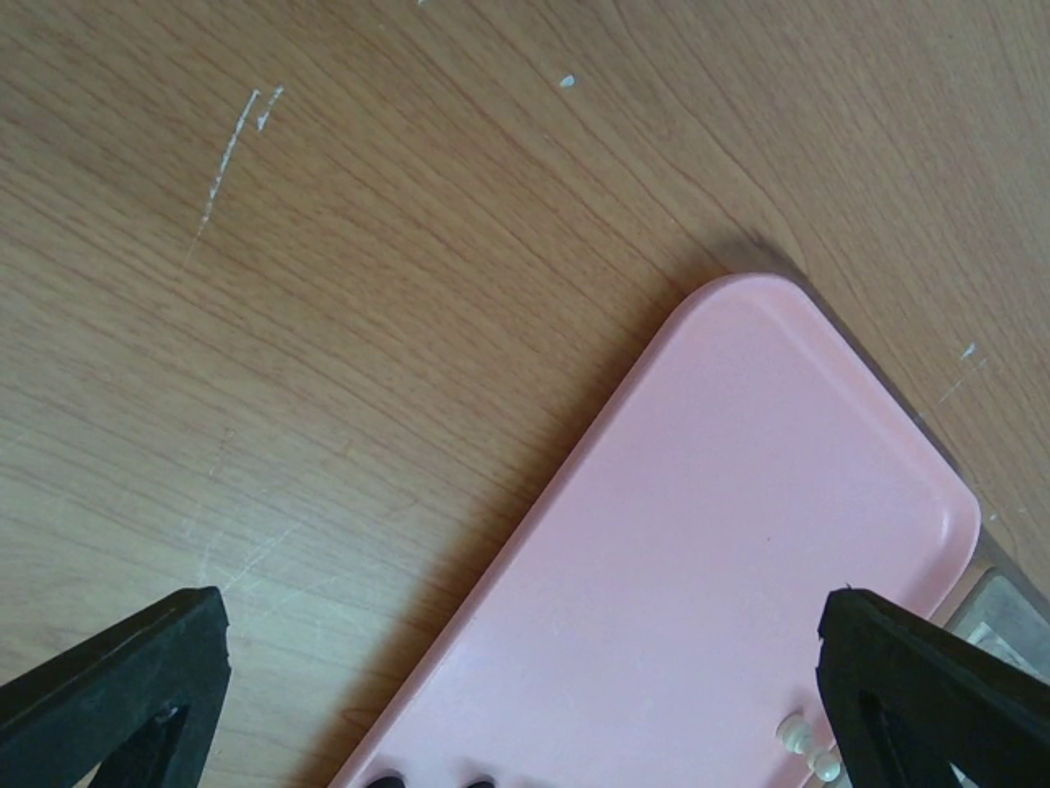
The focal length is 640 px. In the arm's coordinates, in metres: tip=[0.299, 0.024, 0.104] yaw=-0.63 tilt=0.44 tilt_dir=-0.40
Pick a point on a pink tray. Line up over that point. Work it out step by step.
Pink tray: pixel (632, 647)
Where the gripper would land: (384, 423)
Gap right in the picture ≈ 0.085 m
Gap up in the picture ≈ -0.103 m
Picture right, in the arm's axes = (cos(yaw), sin(yaw)) = (cos(-0.63), sin(-0.63)) = (0.808, -0.589)
Picture up, in the arm's axes = (-sin(yaw), cos(yaw)) = (0.589, 0.808)
Move = gap right · picture right + gap up · picture up = 0.085 · (0.808, -0.589) + (-0.103) · (0.589, 0.808) = (0.008, -0.133) m
Goal = tip + move = (0.299, 0.024) + (0.008, -0.133) = (0.307, -0.109) m
Distance to move = √(0.008² + (-0.133)²) = 0.133 m
Lined up before moving (within 0.02 m)? 0.133 ≥ 0.02, so no
